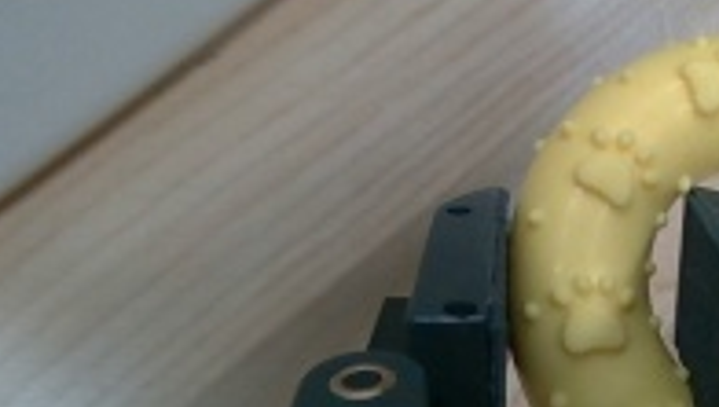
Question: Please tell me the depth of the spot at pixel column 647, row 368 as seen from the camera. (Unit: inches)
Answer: The estimated depth of the spot at pixel column 647, row 368 from the camera is 3.4 in.

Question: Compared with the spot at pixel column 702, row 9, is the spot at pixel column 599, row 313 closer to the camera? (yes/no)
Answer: yes

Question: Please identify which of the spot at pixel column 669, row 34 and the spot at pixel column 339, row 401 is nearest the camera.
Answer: In the comparison between the spot at pixel column 669, row 34 and the spot at pixel column 339, row 401, the closer to the camera is the spot at pixel column 339, row 401.

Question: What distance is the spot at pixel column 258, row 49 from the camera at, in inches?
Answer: The spot at pixel column 258, row 49 has a depth from the camera of 7.6 in.

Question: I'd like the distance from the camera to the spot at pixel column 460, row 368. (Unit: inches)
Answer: From where the picture was taken, the spot at pixel column 460, row 368 is about 3.0 in away.

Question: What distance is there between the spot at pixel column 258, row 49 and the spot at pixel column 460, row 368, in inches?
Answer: The distance from the spot at pixel column 258, row 49 to the spot at pixel column 460, row 368 is 5.2 in.

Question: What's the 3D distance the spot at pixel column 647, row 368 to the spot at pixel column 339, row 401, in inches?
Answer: The real-world distance between the spot at pixel column 647, row 368 and the spot at pixel column 339, row 401 is approximately 1.5 in.

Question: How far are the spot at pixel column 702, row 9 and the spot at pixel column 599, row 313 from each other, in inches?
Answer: The distance of the spot at pixel column 702, row 9 from the spot at pixel column 599, row 313 is about 5.1 in.

